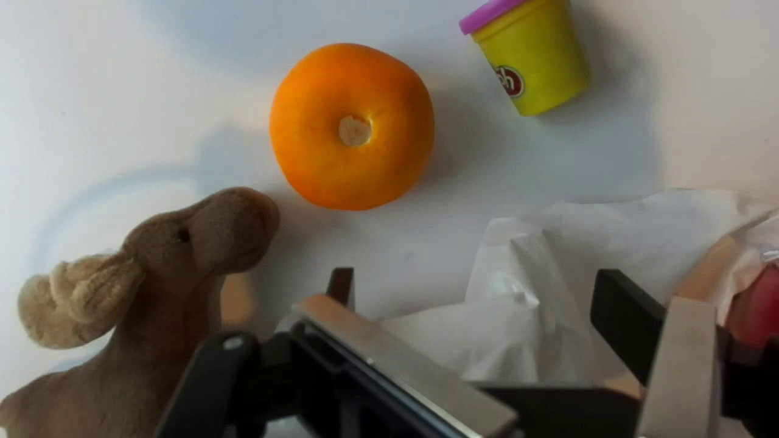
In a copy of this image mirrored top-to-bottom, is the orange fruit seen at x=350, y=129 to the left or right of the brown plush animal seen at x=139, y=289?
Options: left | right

right

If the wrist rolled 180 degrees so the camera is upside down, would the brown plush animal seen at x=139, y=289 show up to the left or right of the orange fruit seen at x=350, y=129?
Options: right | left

right

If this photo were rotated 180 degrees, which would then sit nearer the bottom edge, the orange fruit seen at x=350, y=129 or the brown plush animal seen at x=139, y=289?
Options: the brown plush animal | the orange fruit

the orange fruit

